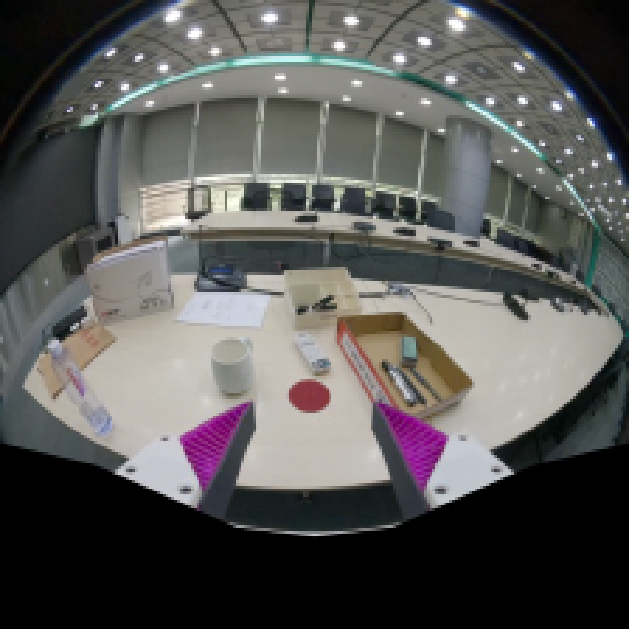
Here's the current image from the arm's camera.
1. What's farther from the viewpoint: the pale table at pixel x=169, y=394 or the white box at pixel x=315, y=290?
The white box is deeper.
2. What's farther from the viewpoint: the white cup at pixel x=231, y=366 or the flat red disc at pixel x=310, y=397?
The flat red disc is deeper.
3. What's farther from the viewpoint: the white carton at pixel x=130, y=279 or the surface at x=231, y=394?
The white carton at pixel x=130, y=279 is deeper.
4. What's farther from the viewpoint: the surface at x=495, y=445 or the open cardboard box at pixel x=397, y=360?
The open cardboard box at pixel x=397, y=360 is deeper.
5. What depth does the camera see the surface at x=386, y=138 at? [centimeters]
It's 456.4 cm away.
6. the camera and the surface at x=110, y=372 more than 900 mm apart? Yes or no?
No
